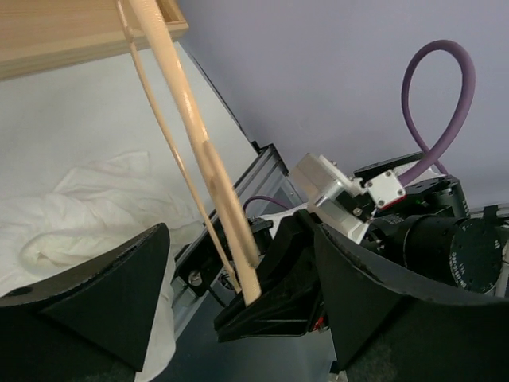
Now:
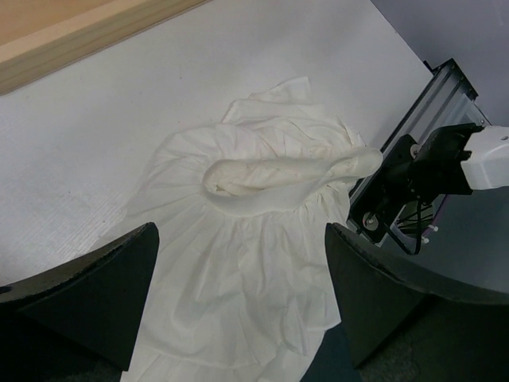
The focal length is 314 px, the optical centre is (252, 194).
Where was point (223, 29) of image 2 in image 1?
[67, 98]
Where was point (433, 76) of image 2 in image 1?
[257, 155]
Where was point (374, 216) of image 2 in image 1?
[198, 274]
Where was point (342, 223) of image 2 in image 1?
[164, 284]
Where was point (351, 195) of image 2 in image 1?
[180, 255]
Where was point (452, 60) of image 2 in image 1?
[272, 144]
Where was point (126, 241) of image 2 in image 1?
on the gripper
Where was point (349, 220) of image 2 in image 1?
[176, 278]
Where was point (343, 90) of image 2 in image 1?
[181, 162]
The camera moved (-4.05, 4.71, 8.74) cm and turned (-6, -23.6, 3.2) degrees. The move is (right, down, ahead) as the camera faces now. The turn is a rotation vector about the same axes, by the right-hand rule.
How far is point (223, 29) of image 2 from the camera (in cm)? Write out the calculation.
Match in image 1: (67, 98)
Lens distortion: small
Without the rotation = (67, 98) rotated by (6, 23.6, -3.2) degrees = (206, 83)
Parallax in y = 83 − 29 = 54 px
Pixels from centre = 83 − 194 = -111 px
Depth = (focal length × move down − pixels from centre × move ahead) / parallax = (314 × 4.71 − (-111) × 8.74) / 54 = (1478.94 − (-970.14)) / 54 = 2449.08 / 54 = 45.4 cm
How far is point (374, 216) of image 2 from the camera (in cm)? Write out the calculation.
Match in image 1: (198, 274)
Lens distortion: small
Without the rotation = (198, 274) rotated by (6, 23.6, -3.2) degrees = (333, 240)
Parallax in x = 333 − 374 = -41 px
Pixels from centre = 333 − 252 = 81 px
Depth = (focal length × move right − pixels from centre × move ahead) / parallax = (314 × (-4.05) − 81 × 8.74) / (-41) = (-1271.7 − 707.94) / (-41) = -1979.64 / (-41) = 48.3 cm
